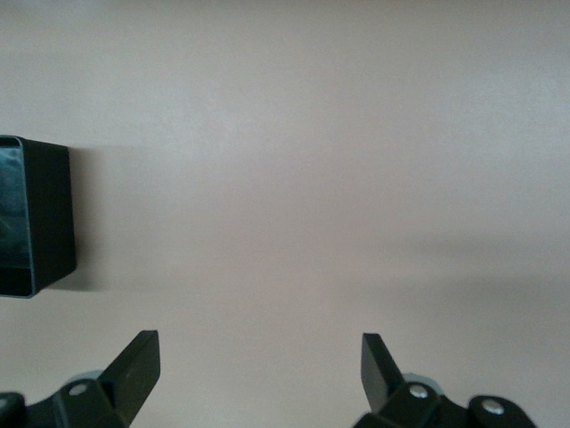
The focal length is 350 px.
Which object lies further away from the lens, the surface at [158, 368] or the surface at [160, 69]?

The surface at [160, 69].

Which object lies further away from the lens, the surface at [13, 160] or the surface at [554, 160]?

The surface at [13, 160].

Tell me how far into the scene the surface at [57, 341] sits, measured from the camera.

0.638 metres.

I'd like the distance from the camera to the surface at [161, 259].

0.591 metres.

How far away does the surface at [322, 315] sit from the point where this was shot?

0.571 metres.

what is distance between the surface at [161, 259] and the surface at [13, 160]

0.302 metres.

